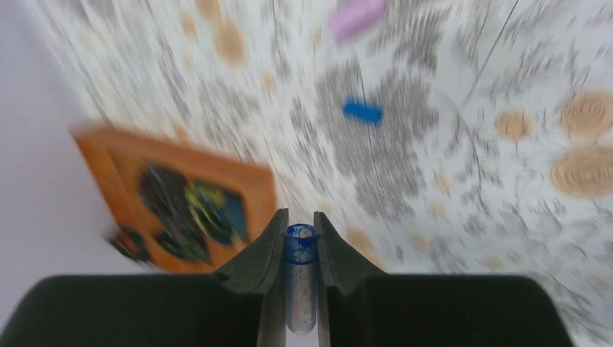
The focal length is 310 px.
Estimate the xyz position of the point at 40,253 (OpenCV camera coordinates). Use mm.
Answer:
(-429, 123, 494)

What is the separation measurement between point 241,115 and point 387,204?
0.18 meters

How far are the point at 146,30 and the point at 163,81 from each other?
0.06 m

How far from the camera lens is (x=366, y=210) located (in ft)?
1.03

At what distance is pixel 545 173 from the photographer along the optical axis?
215 mm

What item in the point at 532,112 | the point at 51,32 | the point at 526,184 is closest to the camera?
the point at 532,112

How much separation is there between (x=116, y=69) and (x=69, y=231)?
0.30 metres

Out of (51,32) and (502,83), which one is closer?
(502,83)

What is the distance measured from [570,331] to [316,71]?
0.31 m

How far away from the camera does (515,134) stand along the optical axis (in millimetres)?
213

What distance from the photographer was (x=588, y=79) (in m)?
0.18

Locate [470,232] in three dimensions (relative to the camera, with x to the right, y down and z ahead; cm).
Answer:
(14.0, 4.8, 26.7)

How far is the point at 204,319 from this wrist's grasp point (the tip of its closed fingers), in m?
0.12

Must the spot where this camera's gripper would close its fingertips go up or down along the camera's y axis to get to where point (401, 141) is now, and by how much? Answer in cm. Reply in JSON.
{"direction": "up", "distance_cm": 4.8}

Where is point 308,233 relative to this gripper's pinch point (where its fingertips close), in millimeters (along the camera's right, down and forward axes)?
(2, 1, -40)

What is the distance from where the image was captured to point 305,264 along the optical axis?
10.7 centimetres

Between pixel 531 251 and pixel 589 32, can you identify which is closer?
pixel 589 32

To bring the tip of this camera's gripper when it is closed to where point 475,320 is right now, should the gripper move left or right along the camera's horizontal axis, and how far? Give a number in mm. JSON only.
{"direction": "right", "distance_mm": 19}

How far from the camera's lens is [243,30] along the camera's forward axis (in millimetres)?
284

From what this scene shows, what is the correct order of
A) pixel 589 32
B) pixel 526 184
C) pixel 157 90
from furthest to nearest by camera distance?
1. pixel 157 90
2. pixel 526 184
3. pixel 589 32

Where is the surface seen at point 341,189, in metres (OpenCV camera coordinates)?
(0.034, 0.013, 0.318)

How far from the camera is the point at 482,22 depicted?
0.19 meters

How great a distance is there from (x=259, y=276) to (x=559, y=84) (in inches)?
8.48

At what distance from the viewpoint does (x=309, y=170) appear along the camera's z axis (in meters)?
0.33

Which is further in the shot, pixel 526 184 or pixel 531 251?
pixel 531 251

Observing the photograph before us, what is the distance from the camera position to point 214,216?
37.2 cm

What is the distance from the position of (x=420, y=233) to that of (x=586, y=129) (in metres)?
0.15
